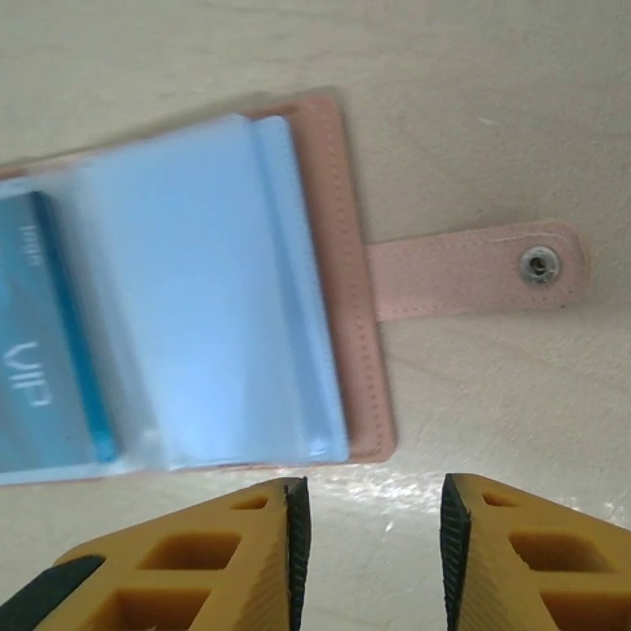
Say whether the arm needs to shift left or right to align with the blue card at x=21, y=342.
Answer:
left
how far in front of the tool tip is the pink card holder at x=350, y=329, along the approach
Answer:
about 6.3 cm
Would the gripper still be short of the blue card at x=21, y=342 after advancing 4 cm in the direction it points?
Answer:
yes
